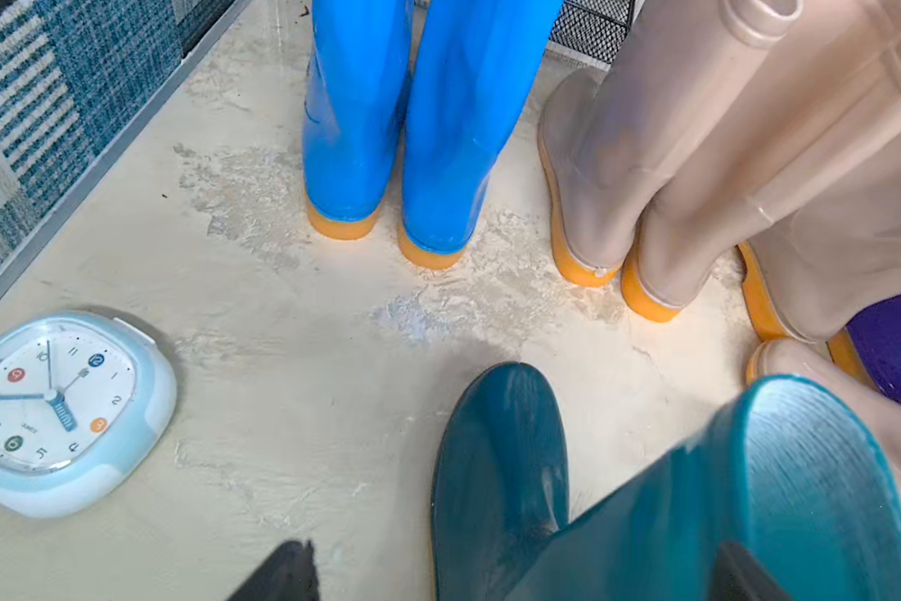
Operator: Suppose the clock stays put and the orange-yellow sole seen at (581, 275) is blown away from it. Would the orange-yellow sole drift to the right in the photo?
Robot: yes
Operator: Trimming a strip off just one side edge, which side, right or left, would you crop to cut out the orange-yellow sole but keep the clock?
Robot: right
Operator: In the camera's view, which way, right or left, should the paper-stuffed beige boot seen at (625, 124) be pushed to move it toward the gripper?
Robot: left
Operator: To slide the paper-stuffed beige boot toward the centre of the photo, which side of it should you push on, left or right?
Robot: right
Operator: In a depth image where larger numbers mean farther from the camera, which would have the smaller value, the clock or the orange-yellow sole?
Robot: the clock
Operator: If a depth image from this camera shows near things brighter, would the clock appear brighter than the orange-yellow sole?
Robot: yes
